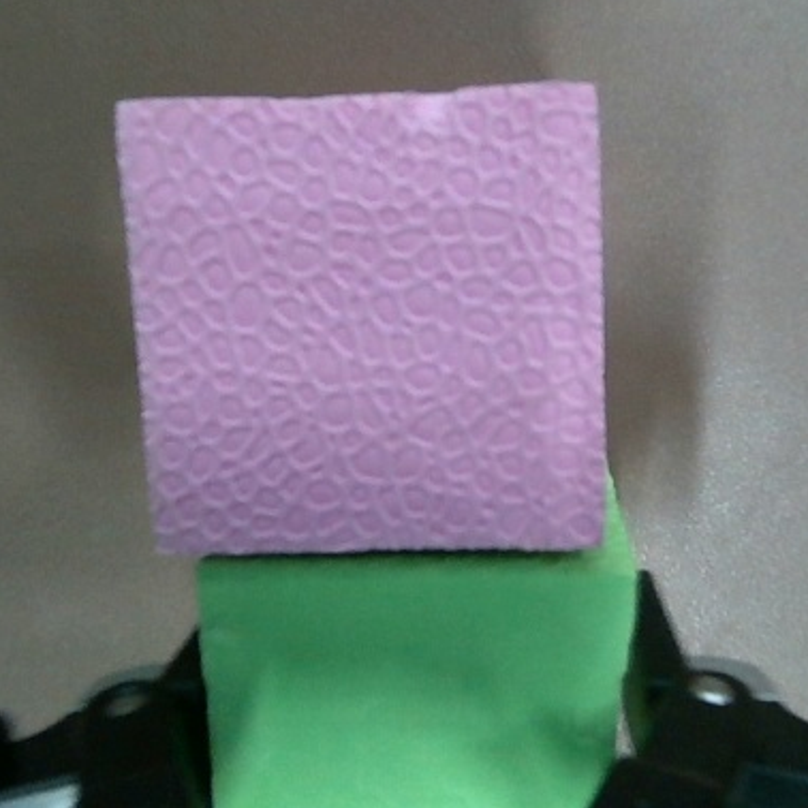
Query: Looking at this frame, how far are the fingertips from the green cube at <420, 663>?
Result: I estimate 6 centimetres.
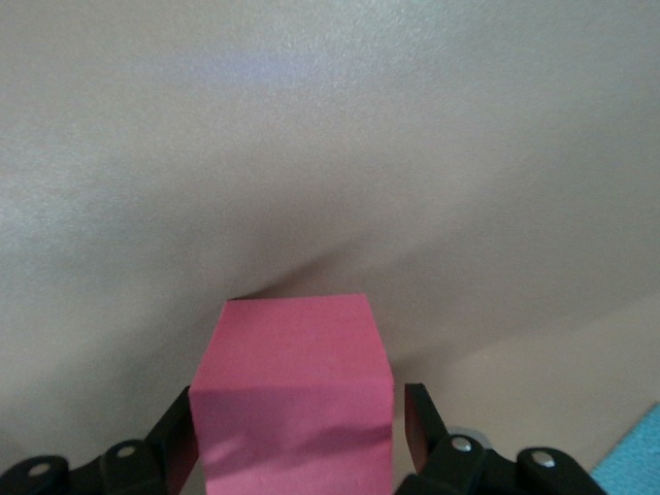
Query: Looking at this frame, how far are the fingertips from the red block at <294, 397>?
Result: I estimate 5 centimetres.
